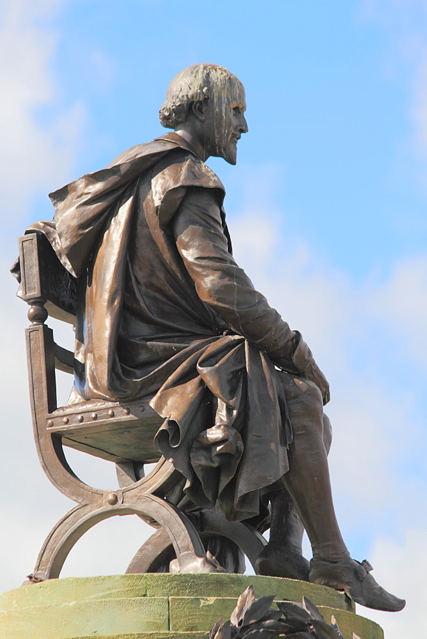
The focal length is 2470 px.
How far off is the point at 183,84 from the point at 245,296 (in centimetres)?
180

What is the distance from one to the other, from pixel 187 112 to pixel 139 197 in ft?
3.03

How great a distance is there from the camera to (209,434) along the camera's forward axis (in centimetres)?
1290

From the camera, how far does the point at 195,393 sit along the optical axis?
43.2ft

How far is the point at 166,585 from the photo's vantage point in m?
11.9

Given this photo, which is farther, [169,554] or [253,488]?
[169,554]

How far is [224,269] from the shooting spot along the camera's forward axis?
1361 cm

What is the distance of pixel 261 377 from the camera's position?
1343cm

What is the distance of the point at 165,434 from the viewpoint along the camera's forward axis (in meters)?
12.9

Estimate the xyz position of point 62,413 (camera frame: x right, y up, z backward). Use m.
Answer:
(-0.84, -0.52, -13.77)

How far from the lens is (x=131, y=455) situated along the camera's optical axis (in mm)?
14648

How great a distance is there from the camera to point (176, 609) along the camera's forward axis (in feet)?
38.4

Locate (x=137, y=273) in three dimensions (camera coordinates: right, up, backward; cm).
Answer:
(-43, 26, -1405)

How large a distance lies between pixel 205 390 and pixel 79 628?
76.3 inches

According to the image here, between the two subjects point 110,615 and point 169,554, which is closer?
point 110,615

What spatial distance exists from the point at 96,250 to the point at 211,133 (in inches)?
46.1

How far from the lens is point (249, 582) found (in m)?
12.1

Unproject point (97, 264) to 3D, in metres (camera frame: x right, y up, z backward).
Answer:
(-0.66, 0.31, -14.11)

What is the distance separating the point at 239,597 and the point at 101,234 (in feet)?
10.4

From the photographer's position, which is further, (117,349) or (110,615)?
(117,349)

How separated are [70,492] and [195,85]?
2.71 metres
